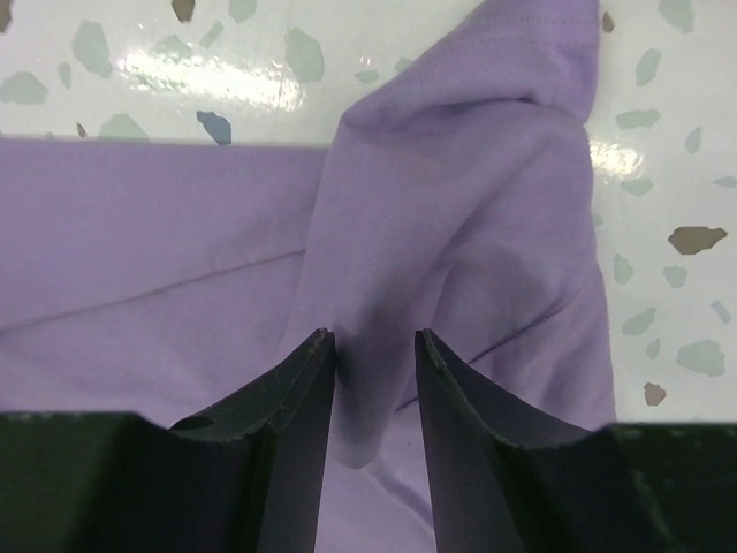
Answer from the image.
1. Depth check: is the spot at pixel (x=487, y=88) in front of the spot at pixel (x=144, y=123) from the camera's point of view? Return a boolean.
true
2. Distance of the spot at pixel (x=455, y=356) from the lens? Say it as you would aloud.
twelve centimetres
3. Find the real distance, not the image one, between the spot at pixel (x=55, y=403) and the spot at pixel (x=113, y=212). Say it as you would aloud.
ten centimetres
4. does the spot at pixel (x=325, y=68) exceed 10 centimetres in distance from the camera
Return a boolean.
true
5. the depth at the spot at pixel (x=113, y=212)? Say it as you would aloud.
eighteen centimetres
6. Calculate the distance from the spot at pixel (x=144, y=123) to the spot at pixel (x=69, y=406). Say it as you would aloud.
fourteen centimetres
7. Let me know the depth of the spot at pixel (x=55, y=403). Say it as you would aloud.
twenty-one centimetres
